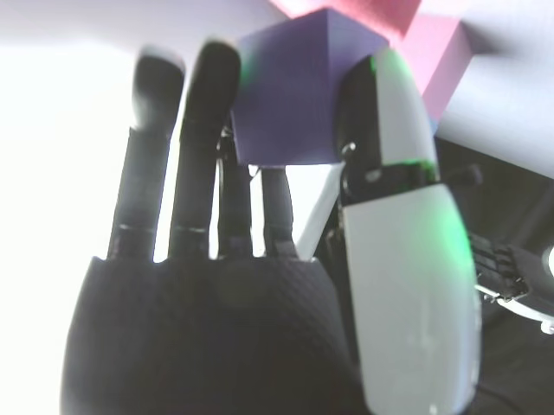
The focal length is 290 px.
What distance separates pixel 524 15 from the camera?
173 mm

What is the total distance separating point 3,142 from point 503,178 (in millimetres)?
997

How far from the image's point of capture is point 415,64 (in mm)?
239

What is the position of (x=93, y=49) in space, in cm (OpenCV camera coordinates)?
(-17.7, -16.4, 25.6)

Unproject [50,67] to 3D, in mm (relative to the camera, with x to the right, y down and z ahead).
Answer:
(-208, -142, 245)

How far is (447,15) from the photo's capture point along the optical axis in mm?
211

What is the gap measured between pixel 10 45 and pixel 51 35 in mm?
32

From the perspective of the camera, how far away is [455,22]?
0.213m

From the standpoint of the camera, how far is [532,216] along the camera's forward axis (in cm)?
74.8

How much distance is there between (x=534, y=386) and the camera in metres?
0.677

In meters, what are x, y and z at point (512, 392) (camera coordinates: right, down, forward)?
(0.566, 0.411, 0.696)

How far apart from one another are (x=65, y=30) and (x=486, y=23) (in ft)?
1.105

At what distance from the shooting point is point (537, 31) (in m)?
0.182

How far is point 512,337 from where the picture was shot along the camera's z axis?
28.13 inches

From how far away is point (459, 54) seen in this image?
240 millimetres

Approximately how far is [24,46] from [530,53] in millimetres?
406
